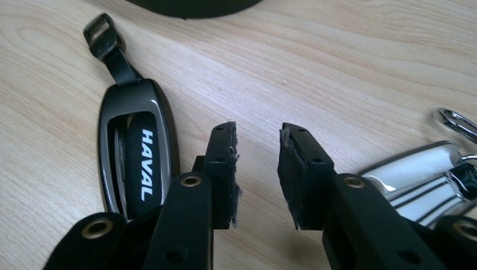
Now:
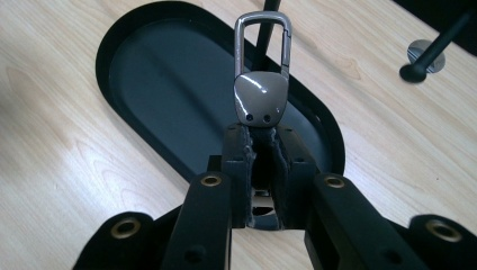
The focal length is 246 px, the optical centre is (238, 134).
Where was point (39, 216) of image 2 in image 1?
out of view
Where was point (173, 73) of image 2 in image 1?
out of view
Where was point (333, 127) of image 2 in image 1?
out of view
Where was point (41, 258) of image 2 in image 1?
out of view
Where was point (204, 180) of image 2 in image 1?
on the gripper
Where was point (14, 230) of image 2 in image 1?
out of view
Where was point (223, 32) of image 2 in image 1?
out of view
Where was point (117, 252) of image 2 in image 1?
on the gripper
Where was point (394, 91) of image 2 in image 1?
out of view
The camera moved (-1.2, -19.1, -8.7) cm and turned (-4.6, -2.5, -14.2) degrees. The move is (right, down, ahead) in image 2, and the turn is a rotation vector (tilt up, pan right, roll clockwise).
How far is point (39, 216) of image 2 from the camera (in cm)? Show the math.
Same point in image 1: out of view, so can't triangulate
Depth by eye ≈ 24.4 cm
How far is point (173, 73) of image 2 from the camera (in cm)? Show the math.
Same point in image 1: out of view, so can't triangulate
Depth by eye ≈ 28.7 cm
